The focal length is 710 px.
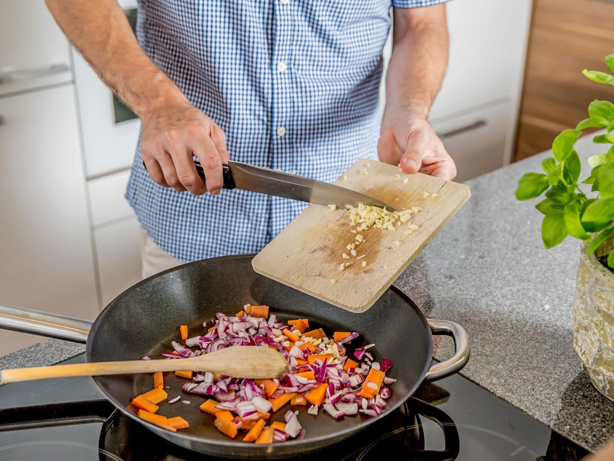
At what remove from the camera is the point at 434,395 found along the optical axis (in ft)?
2.35

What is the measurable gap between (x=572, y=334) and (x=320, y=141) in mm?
559

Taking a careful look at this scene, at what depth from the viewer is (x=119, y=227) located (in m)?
1.87

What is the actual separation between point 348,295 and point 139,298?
23cm

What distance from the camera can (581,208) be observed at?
64cm

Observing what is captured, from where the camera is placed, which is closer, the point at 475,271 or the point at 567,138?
the point at 567,138

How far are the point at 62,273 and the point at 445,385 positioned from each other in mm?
1322

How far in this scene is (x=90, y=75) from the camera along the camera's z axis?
1664 millimetres

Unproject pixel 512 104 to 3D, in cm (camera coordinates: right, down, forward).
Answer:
(78, -48, 272)

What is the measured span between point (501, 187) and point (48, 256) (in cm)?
114

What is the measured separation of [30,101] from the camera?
5.25ft

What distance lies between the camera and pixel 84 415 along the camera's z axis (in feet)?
2.21

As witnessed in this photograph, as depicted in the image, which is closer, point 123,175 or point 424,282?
point 424,282

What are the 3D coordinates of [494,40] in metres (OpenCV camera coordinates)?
(0.66, -0.67, 2.53)

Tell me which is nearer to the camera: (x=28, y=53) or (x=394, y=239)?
(x=394, y=239)

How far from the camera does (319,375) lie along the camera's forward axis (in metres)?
0.69

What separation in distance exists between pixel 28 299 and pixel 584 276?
1463mm

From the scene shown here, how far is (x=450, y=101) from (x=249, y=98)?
1508 mm

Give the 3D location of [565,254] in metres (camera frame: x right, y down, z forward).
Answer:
(0.36, 0.03, 0.99)

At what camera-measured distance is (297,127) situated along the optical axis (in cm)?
117

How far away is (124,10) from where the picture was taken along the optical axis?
1.64 meters

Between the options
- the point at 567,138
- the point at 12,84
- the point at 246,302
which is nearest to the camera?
the point at 567,138

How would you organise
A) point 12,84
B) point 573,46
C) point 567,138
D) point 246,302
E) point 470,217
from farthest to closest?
point 573,46, point 12,84, point 470,217, point 246,302, point 567,138
